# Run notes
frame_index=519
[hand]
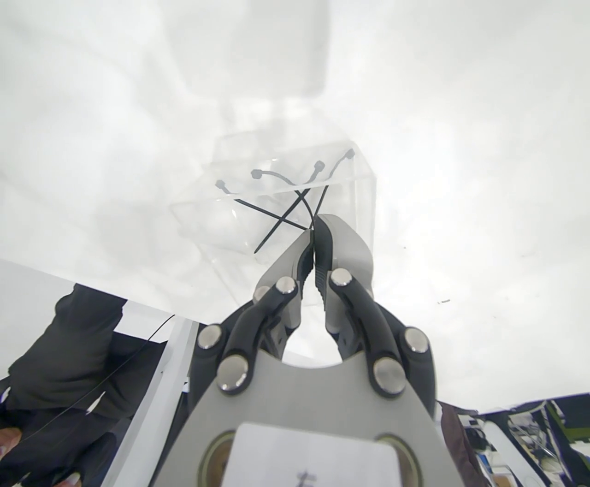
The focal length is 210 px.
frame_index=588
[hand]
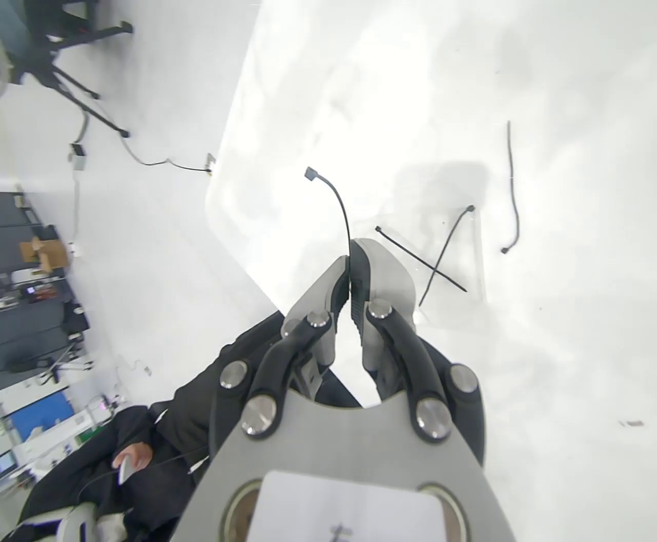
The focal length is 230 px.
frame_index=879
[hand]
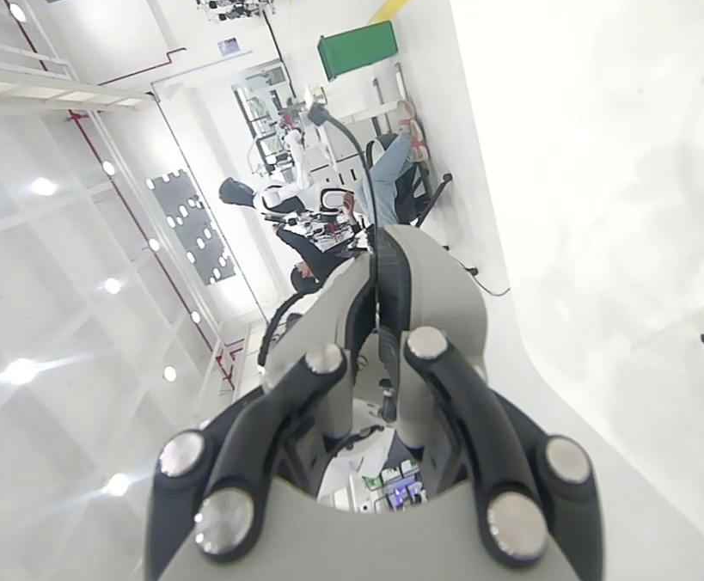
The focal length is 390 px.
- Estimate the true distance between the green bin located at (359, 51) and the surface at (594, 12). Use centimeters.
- About 239.7cm
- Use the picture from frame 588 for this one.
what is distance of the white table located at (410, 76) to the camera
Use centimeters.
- About 18.3cm
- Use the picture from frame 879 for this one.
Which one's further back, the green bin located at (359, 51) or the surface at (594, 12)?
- The green bin located at (359, 51)
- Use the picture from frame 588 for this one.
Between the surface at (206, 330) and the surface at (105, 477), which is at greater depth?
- The surface at (206, 330)
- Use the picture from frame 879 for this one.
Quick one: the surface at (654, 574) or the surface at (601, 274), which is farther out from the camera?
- The surface at (654, 574)
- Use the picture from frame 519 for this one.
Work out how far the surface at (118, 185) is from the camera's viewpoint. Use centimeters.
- About 13.0cm
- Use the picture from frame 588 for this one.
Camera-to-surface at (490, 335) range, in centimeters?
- About 19.4cm
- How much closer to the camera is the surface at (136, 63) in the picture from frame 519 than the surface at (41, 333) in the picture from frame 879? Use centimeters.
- 438.2cm
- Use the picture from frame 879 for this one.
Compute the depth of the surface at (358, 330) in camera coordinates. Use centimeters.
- About 10.8cm
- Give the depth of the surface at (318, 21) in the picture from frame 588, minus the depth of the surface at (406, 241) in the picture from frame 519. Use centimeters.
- 4.6cm
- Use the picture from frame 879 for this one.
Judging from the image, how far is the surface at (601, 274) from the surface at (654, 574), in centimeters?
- About 214.3cm
